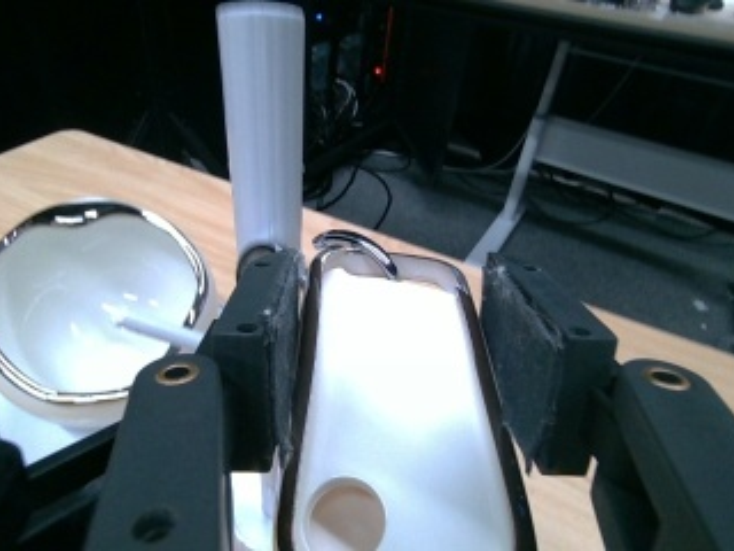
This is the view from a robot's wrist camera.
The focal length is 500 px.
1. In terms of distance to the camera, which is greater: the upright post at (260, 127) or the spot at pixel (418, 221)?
The spot at pixel (418, 221).
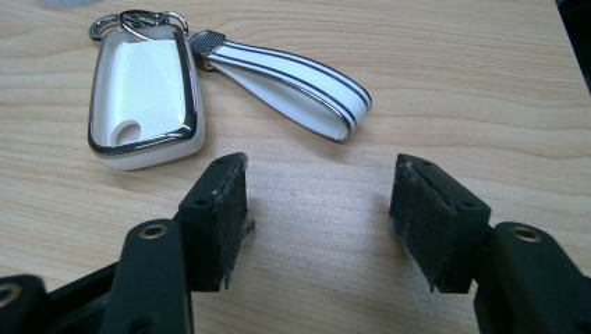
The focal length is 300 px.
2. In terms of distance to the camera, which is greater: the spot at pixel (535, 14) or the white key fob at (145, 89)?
The spot at pixel (535, 14).
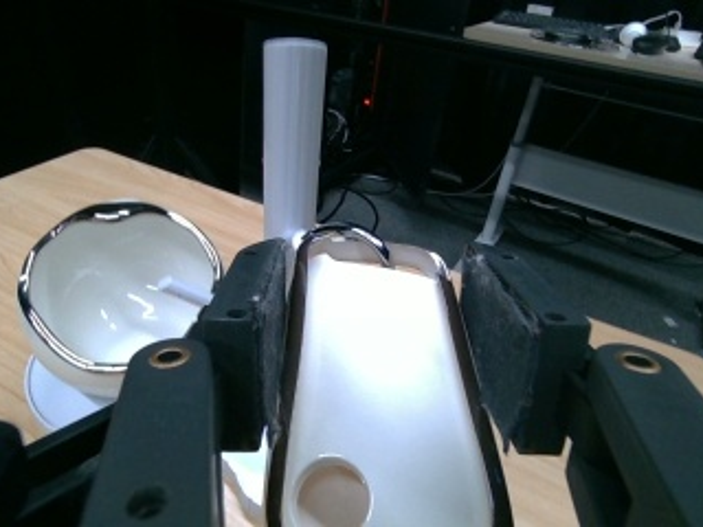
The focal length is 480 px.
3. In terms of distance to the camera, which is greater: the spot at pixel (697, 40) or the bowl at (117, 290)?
The spot at pixel (697, 40).
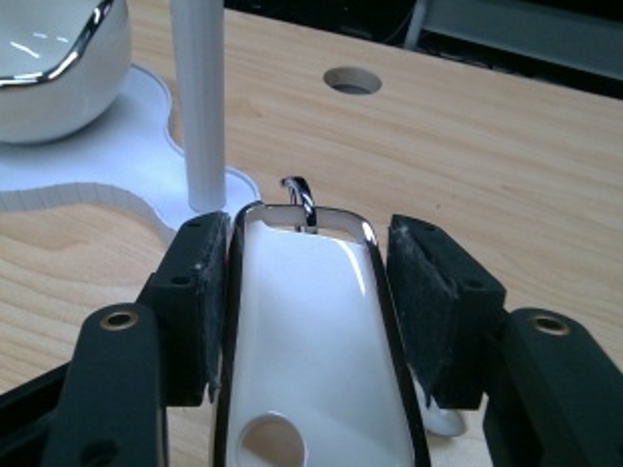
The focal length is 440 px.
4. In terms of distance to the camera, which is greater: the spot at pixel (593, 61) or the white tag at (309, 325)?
The spot at pixel (593, 61).
